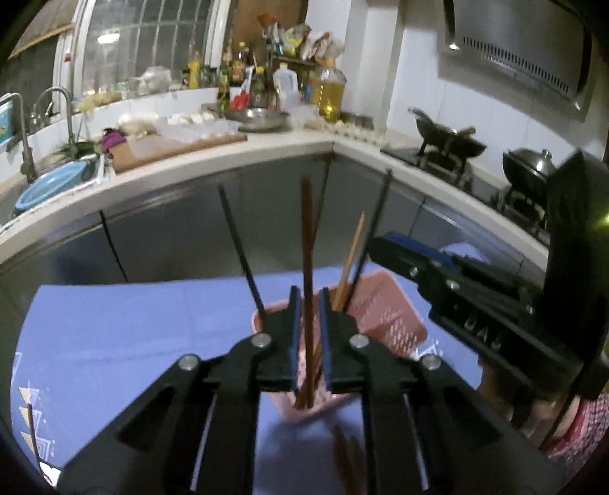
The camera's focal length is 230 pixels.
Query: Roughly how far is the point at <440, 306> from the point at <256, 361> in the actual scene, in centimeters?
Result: 7.7 centimeters
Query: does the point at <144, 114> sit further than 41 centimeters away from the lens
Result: Yes
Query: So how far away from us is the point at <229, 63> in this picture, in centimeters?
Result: 83.7 centimeters
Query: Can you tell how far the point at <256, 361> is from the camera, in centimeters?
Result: 6.9 centimeters
